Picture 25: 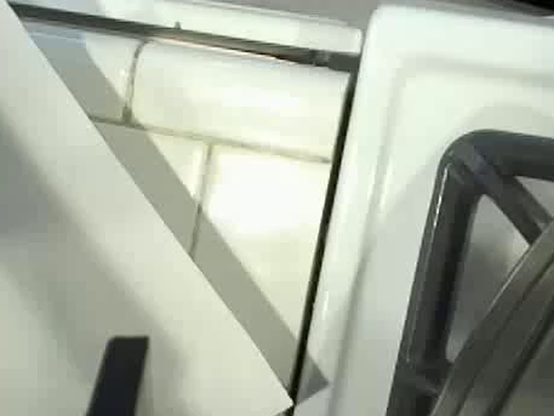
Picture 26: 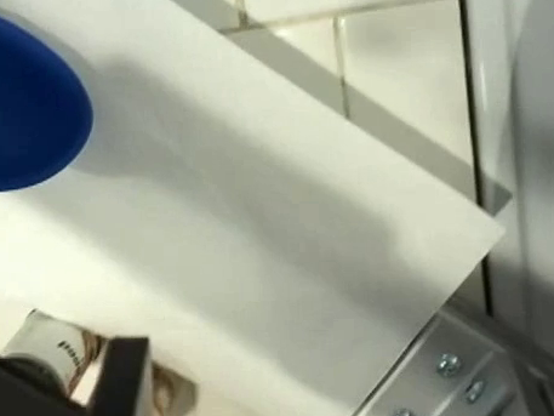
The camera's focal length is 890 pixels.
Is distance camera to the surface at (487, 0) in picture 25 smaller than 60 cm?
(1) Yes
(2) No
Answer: (2)
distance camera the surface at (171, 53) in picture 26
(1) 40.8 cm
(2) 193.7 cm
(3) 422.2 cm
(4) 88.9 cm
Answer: (1)
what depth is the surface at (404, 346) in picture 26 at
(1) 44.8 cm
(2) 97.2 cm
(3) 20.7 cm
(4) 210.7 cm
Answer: (1)
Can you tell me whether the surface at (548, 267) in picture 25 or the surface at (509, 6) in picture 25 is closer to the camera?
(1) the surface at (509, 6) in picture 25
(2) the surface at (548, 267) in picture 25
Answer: (2)
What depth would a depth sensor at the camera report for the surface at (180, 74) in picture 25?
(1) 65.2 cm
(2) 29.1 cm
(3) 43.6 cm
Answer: (3)
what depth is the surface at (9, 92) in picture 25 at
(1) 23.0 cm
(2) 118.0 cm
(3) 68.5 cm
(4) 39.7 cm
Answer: (4)
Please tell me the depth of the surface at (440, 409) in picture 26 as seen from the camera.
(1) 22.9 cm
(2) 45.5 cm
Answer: (2)
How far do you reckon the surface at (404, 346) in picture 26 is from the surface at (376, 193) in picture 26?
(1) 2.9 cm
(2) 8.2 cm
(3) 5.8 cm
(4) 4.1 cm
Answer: (2)
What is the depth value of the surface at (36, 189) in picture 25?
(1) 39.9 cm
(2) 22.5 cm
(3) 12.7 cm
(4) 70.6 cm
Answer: (1)
